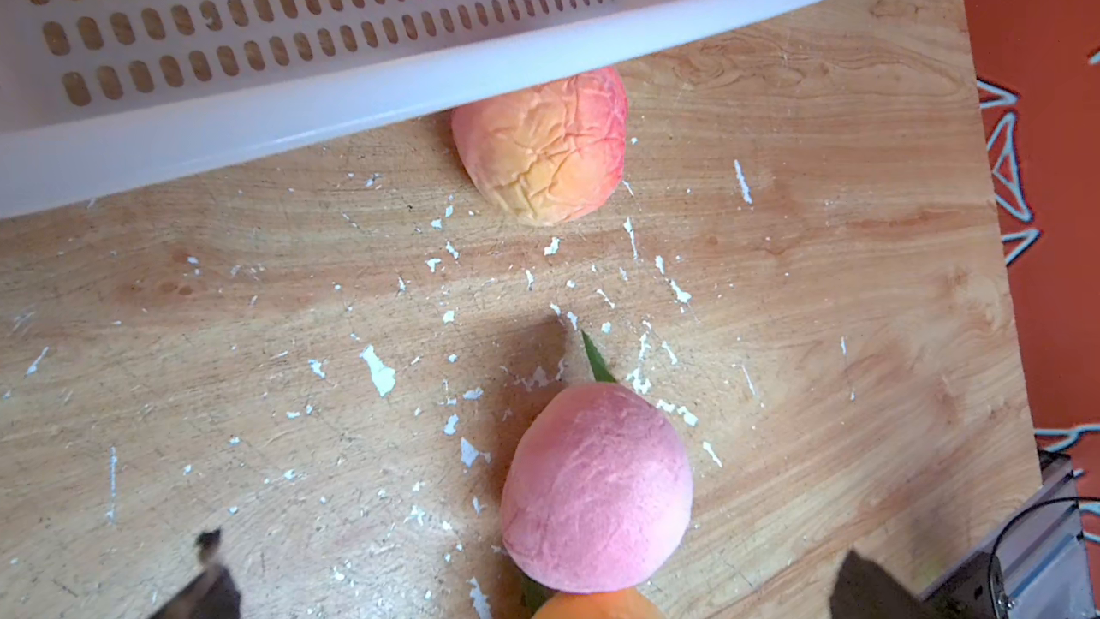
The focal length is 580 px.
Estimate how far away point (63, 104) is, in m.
0.186
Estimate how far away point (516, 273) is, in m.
0.275
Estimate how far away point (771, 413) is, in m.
0.361
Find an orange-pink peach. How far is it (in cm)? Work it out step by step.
Pixel: (538, 140)
Edges: (469, 175), (624, 134)
Apparent size = sqrt((624 - 469)**2 + (175 - 134)**2) = 160 px
Actual size ~ 6.4 cm
Depth = focal length * actual size / apparent size = 580 * 6.4 / 160 = 23.2 cm
